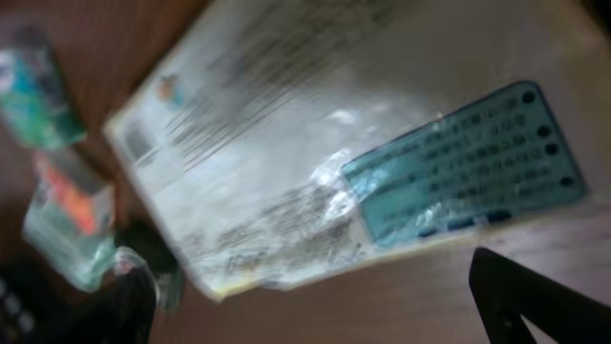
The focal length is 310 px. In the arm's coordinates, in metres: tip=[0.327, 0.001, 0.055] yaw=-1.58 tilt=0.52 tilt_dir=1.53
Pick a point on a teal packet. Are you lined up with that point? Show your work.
Teal packet: at (41, 120)
Spot straight below the gripper: (372, 195)
Gap right in the image: about -0.247 m
Gap up in the image: about 0.012 m
Image right, in the arm's axes = (cos(yaw), sin(yaw)) = (cos(-1.58), sin(-1.58)) = (-0.009, -1.000)
Image up, in the arm's axes = (-sin(yaw), cos(yaw)) = (1.000, -0.009)
Move = gap right * image right + gap up * image up = -0.247 * (-0.009, -1.000) + 0.012 * (1.000, -0.009) = (0.014, 0.247) m
Target = tip + move = (0.327, 0.001) + (0.014, 0.247) = (0.341, 0.248) m
Distance to move = sqrt(0.014^2 + 0.247^2) = 0.247 m
Lined up (within 0.02 m)? 0.247 >= 0.02, so no
